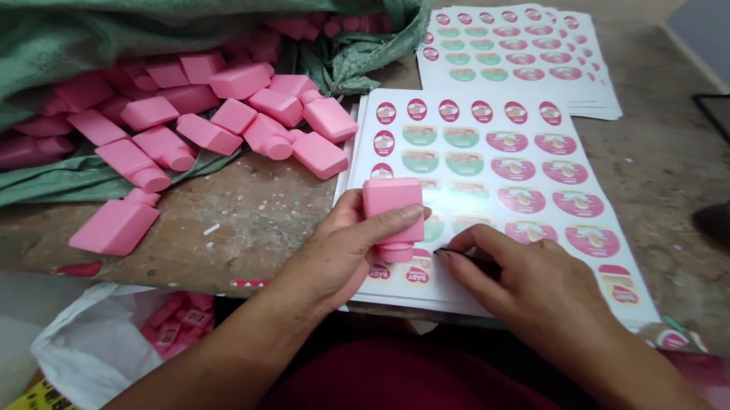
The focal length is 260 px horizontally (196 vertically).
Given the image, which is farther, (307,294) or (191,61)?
(191,61)

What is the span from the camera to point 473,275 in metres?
0.207

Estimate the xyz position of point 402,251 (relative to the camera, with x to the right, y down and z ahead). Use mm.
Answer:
(28, 46, 211)

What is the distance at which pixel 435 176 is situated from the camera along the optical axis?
0.280m

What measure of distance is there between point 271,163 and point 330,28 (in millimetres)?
293

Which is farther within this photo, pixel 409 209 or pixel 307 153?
pixel 307 153

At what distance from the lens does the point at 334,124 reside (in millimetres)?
285

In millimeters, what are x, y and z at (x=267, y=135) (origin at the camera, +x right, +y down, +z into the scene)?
(-104, -98, 255)

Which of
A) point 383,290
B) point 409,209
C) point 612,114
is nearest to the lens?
point 409,209

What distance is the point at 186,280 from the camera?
0.822ft

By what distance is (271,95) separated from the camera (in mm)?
289

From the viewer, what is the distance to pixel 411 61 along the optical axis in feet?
1.269

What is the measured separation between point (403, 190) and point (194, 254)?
0.233 meters

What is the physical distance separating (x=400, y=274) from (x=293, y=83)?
311 mm

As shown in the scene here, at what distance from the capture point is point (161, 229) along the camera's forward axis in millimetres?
268

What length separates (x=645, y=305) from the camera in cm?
25.0

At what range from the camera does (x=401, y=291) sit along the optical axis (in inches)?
9.34

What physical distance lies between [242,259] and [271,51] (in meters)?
0.400

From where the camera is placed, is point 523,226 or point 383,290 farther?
point 523,226

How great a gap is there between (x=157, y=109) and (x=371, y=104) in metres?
0.257

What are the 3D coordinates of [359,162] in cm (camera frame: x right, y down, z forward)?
(-0.7, -6.4, 28.3)

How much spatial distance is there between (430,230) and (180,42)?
36.0cm

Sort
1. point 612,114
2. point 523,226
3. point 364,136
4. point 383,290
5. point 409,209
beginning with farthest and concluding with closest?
1. point 612,114
2. point 364,136
3. point 523,226
4. point 383,290
5. point 409,209
